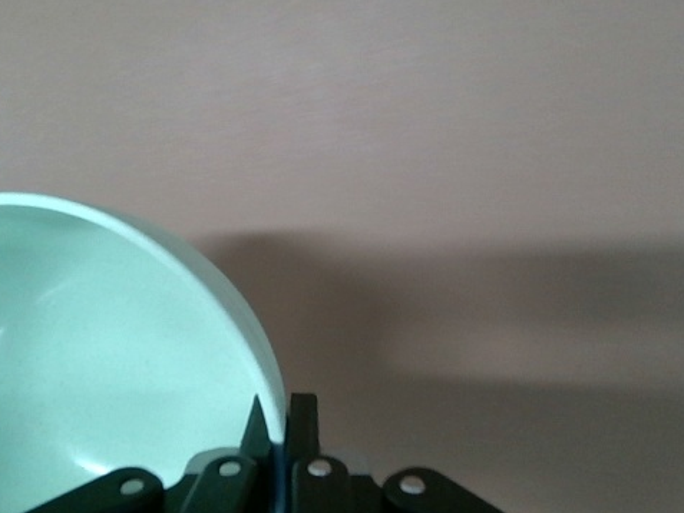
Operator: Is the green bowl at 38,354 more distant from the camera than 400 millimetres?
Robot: nope
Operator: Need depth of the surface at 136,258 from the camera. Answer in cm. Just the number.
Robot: 17.2
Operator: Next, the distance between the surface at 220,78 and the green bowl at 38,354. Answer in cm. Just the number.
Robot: 13.3
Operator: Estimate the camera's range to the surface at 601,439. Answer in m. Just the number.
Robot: 0.230
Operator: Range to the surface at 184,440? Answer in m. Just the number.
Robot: 0.187
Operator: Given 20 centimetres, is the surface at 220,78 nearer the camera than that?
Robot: nope
